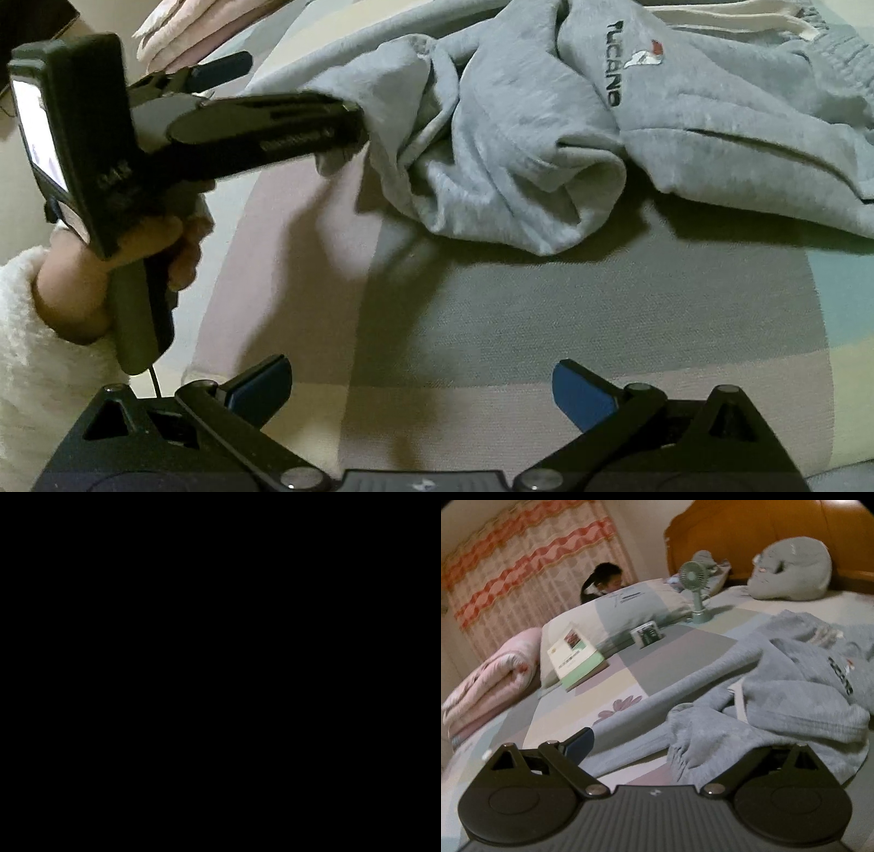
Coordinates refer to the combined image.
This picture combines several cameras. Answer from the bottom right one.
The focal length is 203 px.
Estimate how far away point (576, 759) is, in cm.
11.1
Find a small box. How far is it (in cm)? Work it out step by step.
Pixel: (648, 634)
Edges: (633, 640), (658, 628)
Size in the image = sqrt((658 - 633)**2 + (640 - 628)**2) = 28 px
Real size ~ 8.8 cm
Depth = focal length * real size / size in the image = 203 * 8.8 / 28 = 63.8 cm
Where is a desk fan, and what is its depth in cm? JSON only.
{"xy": [696, 589], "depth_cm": 59.6}
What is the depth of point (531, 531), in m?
1.564
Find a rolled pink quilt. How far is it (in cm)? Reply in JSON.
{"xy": [492, 684], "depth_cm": 74.0}
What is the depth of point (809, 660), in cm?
17.3
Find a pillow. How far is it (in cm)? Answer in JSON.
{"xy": [636, 608], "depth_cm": 72.0}
